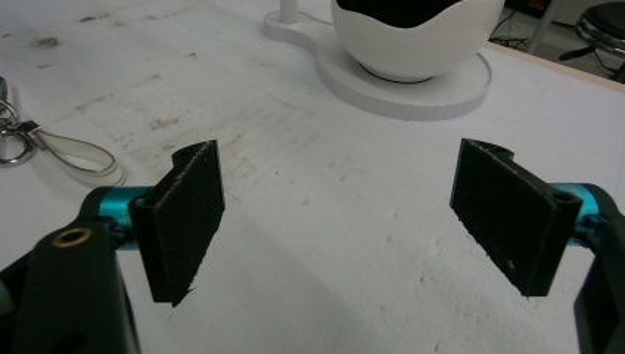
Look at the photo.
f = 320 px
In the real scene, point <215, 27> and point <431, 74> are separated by 0.26 m, point to point.
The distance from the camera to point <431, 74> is 0.26 m.
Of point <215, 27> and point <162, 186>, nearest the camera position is point <162, 186>.
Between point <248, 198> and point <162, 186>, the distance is 0.12 m.
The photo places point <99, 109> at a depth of 0.26 m.
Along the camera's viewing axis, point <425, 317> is 0.15 m out.
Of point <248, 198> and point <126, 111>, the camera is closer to point <248, 198>.
